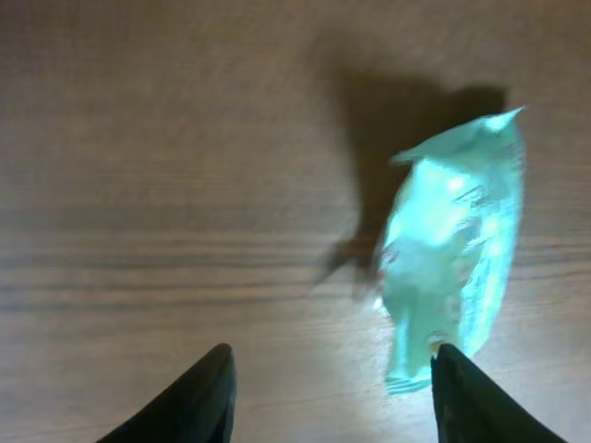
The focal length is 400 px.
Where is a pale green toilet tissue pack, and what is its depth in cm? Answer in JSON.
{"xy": [446, 252], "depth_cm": 15.5}
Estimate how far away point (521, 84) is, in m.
0.18
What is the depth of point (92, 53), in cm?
13.8
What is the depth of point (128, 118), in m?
0.15
